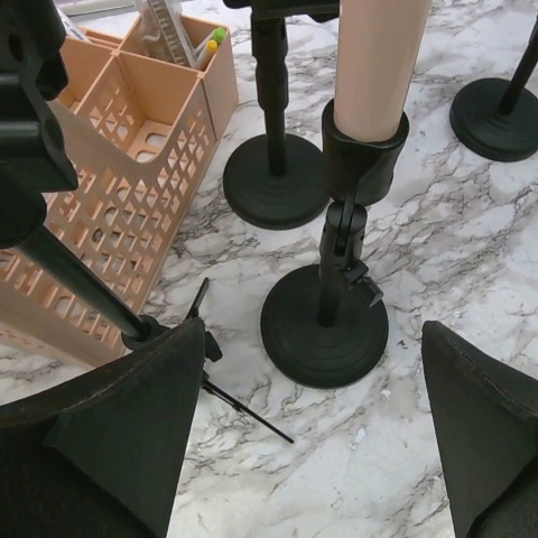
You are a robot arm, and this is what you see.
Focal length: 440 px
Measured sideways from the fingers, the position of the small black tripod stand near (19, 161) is 7 centimeters left.
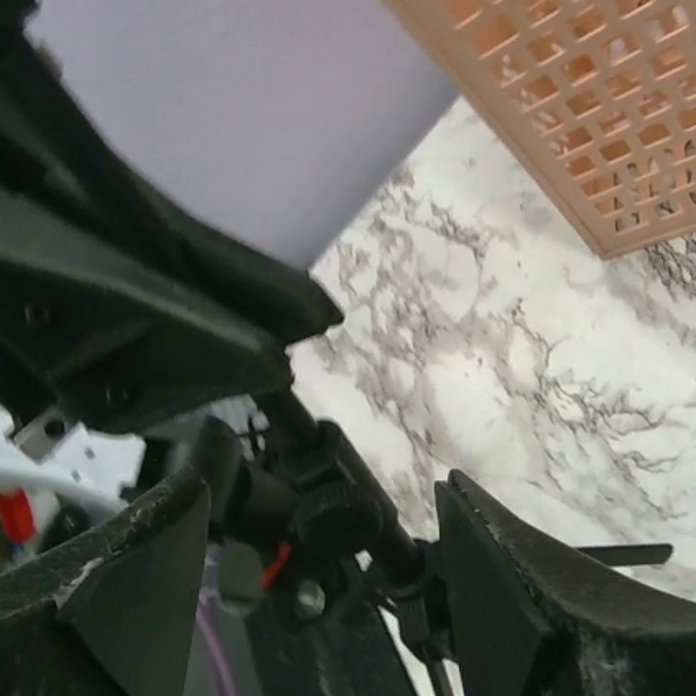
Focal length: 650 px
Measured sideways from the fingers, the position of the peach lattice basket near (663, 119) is 17 centimeters right.
